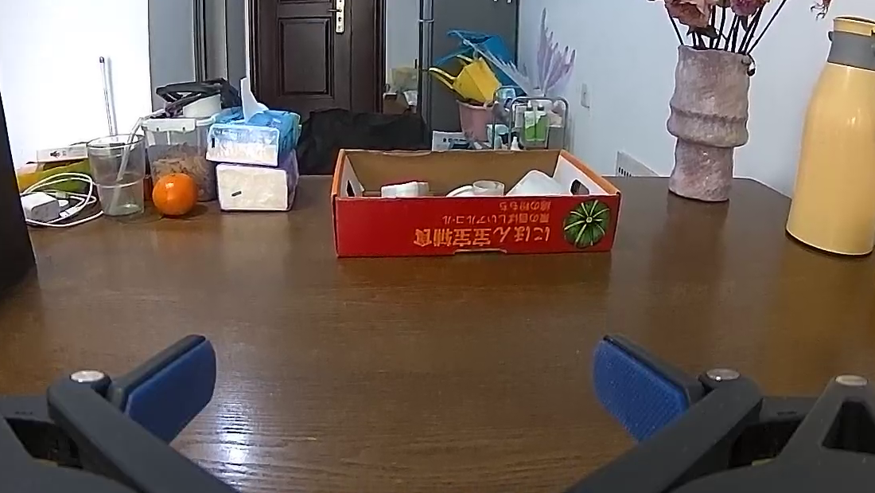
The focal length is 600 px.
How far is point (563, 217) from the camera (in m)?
0.660
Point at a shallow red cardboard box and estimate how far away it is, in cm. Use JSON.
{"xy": [371, 224], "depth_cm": 64.7}
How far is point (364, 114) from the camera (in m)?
2.186
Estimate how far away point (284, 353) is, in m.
0.470
